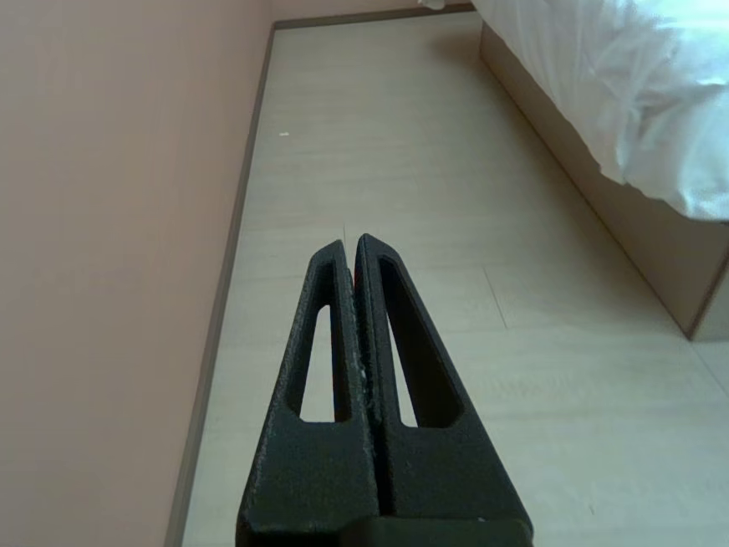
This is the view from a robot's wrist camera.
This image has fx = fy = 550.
Estimate how far from the lens the spot at (38,491) is.
[A] 16.2 in [B] 35.3 in
-> [A] 16.2 in
How far away from the viewer does the spot at (25,316) sit?
[A] 16.2 in [B] 28.0 in
-> [A] 16.2 in
In this picture, how far from the camera is the spot at (614,520)?
[A] 30.7 in [B] 52.9 in
-> [A] 30.7 in
Along the viewing direction, how far away is the spot at (84,266)?
[A] 37.0 in [B] 20.5 in
-> [B] 20.5 in
Taking 10 in as the threshold, is the spot at (664,79) beyond it from the camera?
[A] No [B] Yes
-> [B] Yes
If you measured straight from the spot at (461,107) to the spot at (614,520) with a ruler, what would you get?
[A] 25.3 in [B] 54.0 in
-> [B] 54.0 in
For this photo, is the spot at (568,197) or the spot at (461,107) closer to the camera?
[A] the spot at (568,197) [B] the spot at (461,107)
-> [A] the spot at (568,197)
Measure the spot at (38,491) to the spot at (568,197), straight line.
[A] 87.7 in [B] 51.1 in [C] 17.4 in [D] 29.8 in
-> [B] 51.1 in
